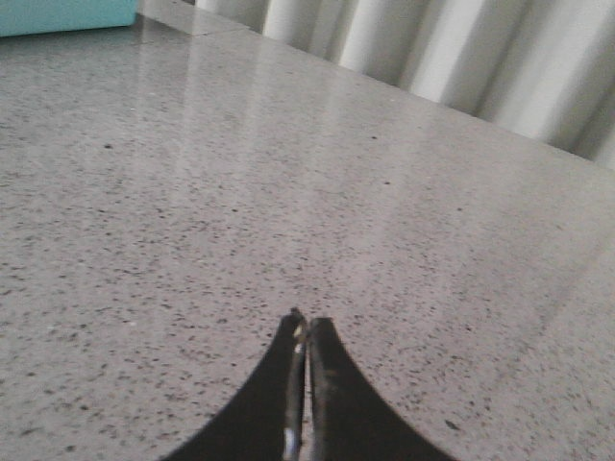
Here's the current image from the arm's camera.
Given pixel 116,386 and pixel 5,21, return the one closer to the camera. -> pixel 116,386
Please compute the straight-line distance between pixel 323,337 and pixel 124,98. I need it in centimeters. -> roughly 33.9cm
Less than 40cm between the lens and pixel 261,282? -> yes
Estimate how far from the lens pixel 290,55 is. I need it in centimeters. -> roughly 62.0cm
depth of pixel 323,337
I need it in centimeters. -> roughly 9.9cm
